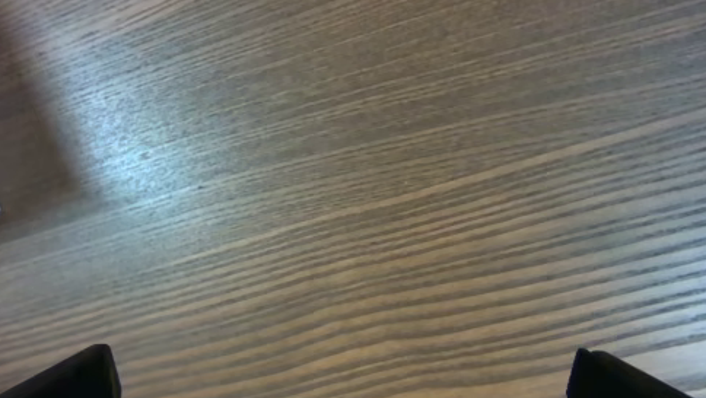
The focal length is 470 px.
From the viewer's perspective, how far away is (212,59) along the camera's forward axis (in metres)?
0.232

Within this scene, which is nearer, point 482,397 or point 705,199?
point 705,199

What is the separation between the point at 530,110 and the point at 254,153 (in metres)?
0.133

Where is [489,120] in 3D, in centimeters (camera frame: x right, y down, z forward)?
(6.3, -3.6, 21.6)

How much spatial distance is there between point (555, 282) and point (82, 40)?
0.265m

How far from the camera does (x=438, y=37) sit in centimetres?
21.3

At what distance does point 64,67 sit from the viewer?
24.6 cm

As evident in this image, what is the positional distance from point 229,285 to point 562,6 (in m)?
0.209

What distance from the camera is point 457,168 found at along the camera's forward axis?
0.731 ft

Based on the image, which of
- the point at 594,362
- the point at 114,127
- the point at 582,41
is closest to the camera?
the point at 594,362

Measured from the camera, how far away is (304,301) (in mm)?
248

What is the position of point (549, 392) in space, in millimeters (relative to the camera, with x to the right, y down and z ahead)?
(99, 97, 236)

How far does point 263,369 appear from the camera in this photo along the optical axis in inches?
10.22

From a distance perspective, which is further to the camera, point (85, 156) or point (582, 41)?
point (85, 156)

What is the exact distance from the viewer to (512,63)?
210mm

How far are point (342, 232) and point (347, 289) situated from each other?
0.030m

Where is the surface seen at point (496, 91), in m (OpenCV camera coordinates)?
(0.065, -0.049, 0.214)

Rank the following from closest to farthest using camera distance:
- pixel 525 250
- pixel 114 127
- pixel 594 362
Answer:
pixel 594 362 → pixel 525 250 → pixel 114 127

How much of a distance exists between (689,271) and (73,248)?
0.315 m

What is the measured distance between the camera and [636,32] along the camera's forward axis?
7.87 inches

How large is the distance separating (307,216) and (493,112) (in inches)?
4.04

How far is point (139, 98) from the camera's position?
0.242m

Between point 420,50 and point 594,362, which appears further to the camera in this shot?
point 420,50
